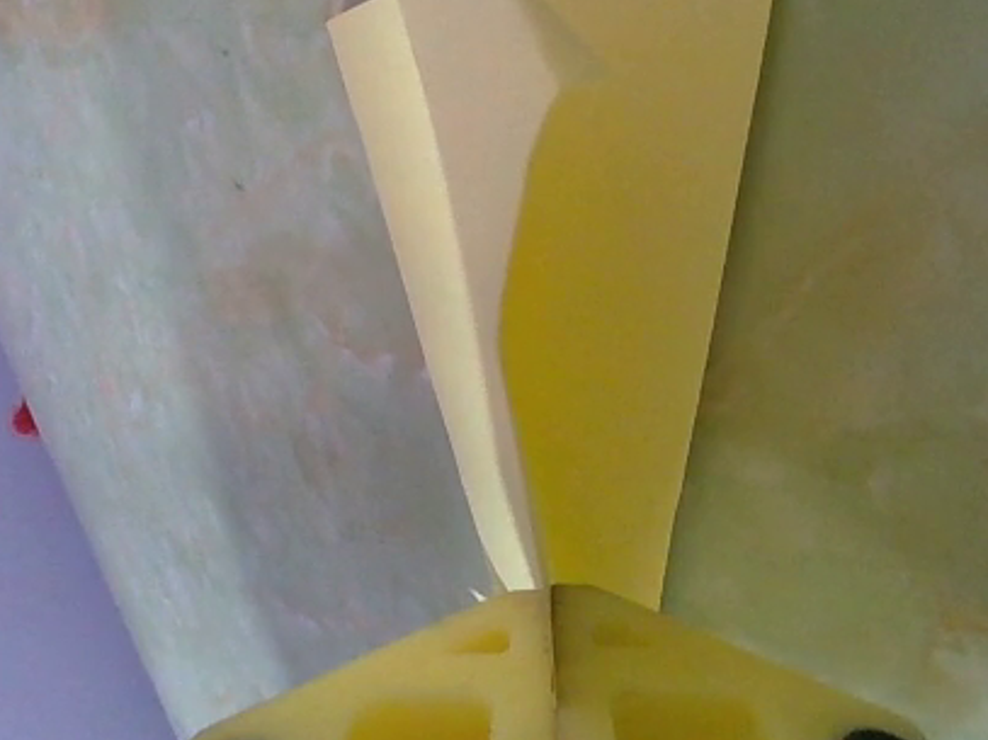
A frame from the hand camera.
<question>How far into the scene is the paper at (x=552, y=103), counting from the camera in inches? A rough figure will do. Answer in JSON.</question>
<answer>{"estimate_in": 4}</answer>
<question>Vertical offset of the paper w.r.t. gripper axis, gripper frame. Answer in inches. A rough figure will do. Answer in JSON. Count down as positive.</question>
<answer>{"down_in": -2}</answer>
